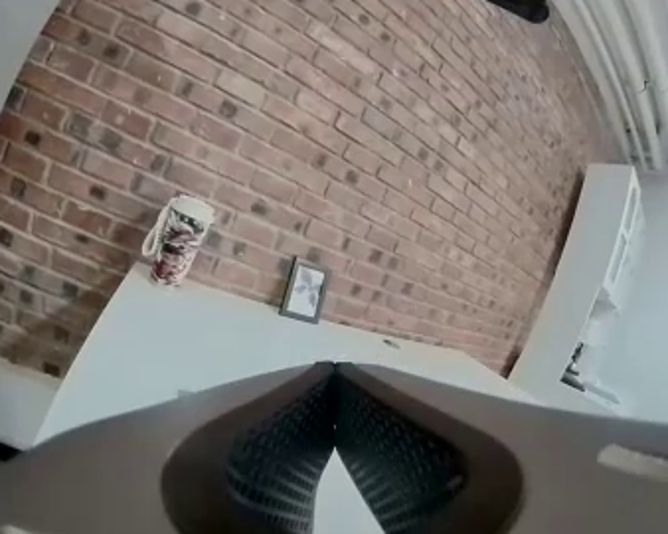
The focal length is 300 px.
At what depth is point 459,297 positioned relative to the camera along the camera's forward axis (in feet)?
3.61

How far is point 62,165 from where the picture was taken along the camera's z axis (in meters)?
0.46

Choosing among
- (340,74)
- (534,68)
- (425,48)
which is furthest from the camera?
(534,68)

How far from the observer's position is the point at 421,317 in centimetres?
103.7

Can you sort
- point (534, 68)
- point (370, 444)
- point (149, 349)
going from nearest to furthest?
point (370, 444)
point (149, 349)
point (534, 68)

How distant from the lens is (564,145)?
47.29 inches

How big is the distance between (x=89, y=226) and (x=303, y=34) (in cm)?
65.4

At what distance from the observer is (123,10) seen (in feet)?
1.32

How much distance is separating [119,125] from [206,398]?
653mm

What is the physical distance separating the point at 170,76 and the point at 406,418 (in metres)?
0.70

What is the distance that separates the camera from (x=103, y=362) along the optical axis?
28.8 cm

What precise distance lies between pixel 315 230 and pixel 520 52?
3.664 ft

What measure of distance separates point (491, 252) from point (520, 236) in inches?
8.70

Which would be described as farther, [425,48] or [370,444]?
[425,48]

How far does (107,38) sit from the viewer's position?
41.1 centimetres

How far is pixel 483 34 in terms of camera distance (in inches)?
31.45

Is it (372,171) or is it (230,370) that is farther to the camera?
(372,171)

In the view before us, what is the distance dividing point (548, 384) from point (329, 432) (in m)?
1.62

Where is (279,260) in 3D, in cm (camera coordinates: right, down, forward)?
(-13.5, -1.6, 73.9)

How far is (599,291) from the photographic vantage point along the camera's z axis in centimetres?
120.2

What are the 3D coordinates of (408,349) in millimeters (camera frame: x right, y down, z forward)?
(230, 260, 923)

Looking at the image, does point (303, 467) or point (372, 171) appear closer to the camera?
point (303, 467)

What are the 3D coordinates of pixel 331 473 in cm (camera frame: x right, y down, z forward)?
(-0.3, 23.2, 30.8)
